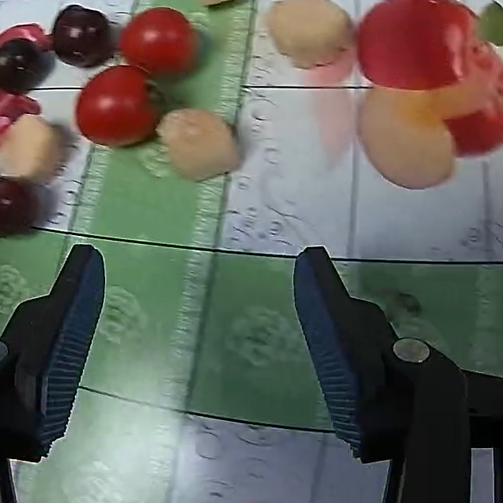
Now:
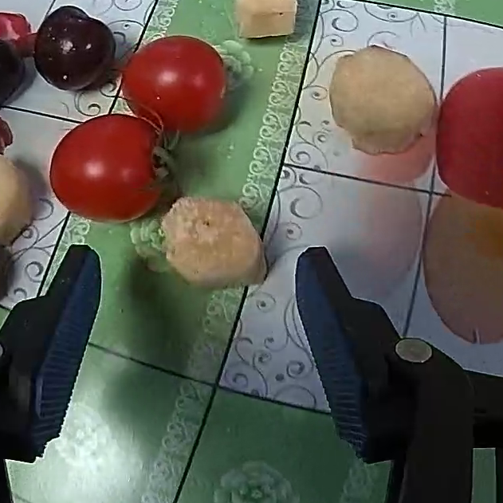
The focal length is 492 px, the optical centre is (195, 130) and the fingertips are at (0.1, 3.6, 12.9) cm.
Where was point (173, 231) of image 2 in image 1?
[167, 133]
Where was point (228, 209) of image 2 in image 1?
[206, 113]
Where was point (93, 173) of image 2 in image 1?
[105, 106]
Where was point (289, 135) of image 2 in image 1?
[246, 67]
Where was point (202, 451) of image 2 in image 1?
[213, 306]
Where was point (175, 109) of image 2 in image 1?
[159, 56]
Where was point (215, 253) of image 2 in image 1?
[201, 144]
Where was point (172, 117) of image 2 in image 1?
[158, 64]
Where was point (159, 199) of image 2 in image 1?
[156, 119]
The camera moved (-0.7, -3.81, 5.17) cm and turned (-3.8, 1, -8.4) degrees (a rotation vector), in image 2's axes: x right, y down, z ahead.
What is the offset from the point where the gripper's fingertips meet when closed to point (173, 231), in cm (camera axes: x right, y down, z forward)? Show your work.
In image 1: (167, 133)
Lens distortion: small
Corrected for the turn = (167, 133) rotated by (3.8, -1, 8.4) degrees = (161, 96)
Disparity in y = 96 - 231 = -135 px
Pixels from centre = 96 - 130 = -34 px
Depth = (focal length * move down - pixels from centre * move ahead) / disparity = (492 * (-3.81) - (-34) * 5.17) / (-135) = (-1874.52 - (-175.78)) / (-135) = -1698.74 / (-135) = 12.6 cm
Right of the camera = (x - centre x) * depth / focal length = (173 - 195) * 12.6 / 492 = -0.6 cm
Down from the camera = (y - centre y) * depth / focal length = (231 - 130) * 12.6 / 492 = 2.6 cm
From the fingertips = (right, down, depth) - fingertips = (-0.6, 2.6, 12.6) - (0.1, 3.6, 12.9) = (-0.7, -1.0, -0.3) cm
Between the fingers? maybe
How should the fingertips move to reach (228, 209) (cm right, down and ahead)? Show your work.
In image 1: (206, 113)
Lens distortion: small
Corrected for the turn = (206, 113) rotated by (3.8, -1, 8.4) degrees = (202, 82)
Disparity in y = 82 - 209 = -127 px
Pixels from centre = 82 - 130 = -48 px
Depth = (focal length * move down - pixels from centre * move ahead) / disparity = (492 * (-3.81) - (-48) * 5.17) / (-127) = (-1874.52 - (-248.16)) / (-127) = -1626.36 / (-127) = 12.8 cm
Right of the camera = (x - centre x) * depth / focal length = (228 - 195) * 12.8 / 492 = 0.9 cm
Down from the camera = (y - centre y) * depth / focal length = (209 - 130) * 12.8 / 492 = 2.1 cm
From the fingertips = (right, down, depth) - fingertips = (0.9, 2.1, 12.8) - (0.1, 3.6, 12.9) = (0.8, -1.5, -0.1) cm
Between the fingers? maybe
